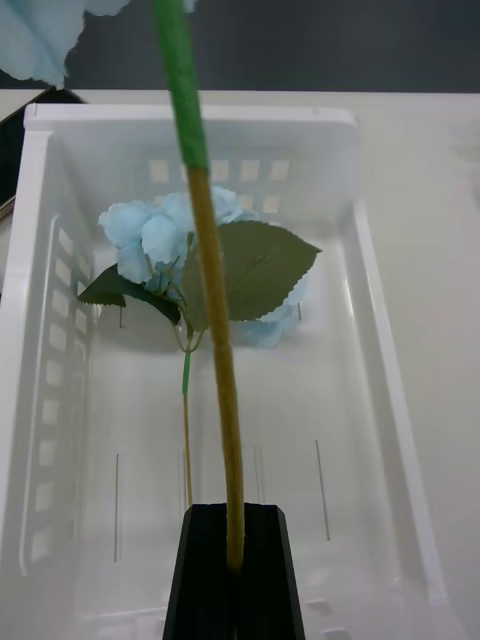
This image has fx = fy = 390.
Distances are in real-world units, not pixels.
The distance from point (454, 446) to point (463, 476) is 1.0 inches.
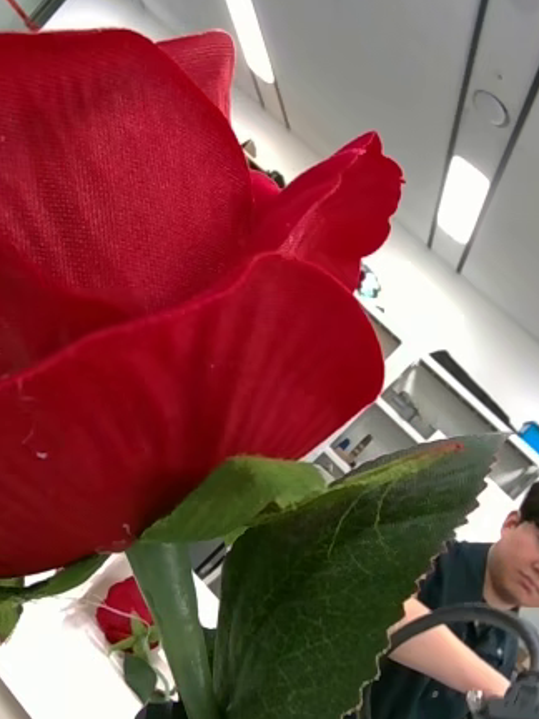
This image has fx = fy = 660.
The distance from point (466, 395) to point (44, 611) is 198.2 inches.
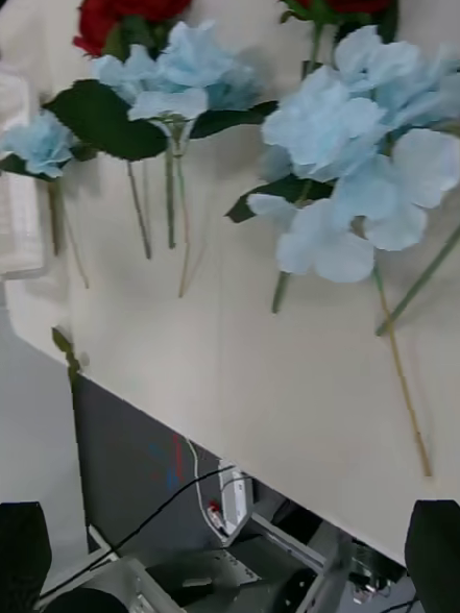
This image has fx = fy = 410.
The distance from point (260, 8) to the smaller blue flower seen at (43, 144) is 15.5 inches.
